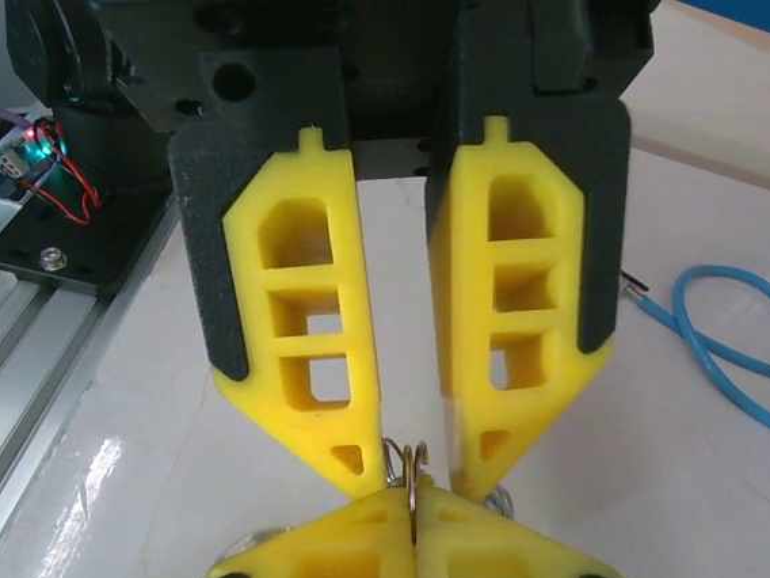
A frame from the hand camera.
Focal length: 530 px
Input: Relative to the hand, does the blue stethoscope fall on the left or right?
Output: Right, as far as I can tell.
Input: I need the approach-axis distance from the fingertips to the blue stethoscope.
Output: 27.0 cm forward.
